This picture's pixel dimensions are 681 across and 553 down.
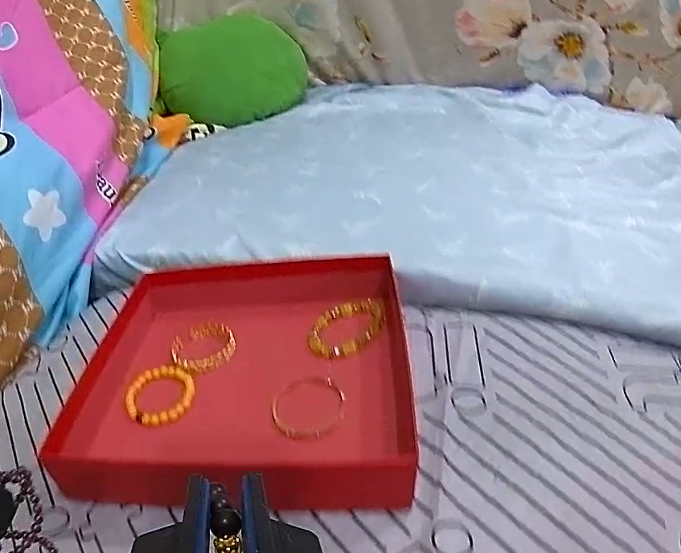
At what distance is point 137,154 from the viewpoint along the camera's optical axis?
72.4 centimetres

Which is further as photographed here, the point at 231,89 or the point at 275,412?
the point at 231,89

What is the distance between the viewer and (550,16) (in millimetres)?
929

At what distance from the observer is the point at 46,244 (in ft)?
1.596

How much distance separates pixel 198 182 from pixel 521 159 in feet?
1.599

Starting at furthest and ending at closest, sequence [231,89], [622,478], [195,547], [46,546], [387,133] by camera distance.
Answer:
[231,89] → [387,133] → [622,478] → [46,546] → [195,547]

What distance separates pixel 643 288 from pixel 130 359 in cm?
49.4

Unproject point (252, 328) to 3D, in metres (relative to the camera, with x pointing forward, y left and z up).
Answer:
(0.450, 0.080, -0.047)

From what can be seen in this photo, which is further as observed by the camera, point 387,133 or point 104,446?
point 387,133

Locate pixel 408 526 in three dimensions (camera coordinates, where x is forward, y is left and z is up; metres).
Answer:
(0.267, -0.046, -0.144)

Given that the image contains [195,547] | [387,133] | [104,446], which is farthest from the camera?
[387,133]

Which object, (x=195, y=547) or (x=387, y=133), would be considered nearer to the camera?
(x=195, y=547)

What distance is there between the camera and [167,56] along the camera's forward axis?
96.3 cm

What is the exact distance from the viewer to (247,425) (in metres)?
0.345

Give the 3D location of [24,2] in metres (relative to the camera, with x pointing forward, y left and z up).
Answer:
(0.515, 0.395, 0.410)

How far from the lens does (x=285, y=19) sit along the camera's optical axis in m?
1.093

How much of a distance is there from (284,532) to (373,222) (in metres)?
0.476

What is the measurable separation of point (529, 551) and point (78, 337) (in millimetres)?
454

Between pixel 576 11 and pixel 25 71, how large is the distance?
1050 mm

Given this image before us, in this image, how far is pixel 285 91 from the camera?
106.8cm

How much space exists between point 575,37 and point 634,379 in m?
0.898

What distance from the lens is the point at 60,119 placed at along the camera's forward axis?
0.557m

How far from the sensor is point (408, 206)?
58.0 centimetres
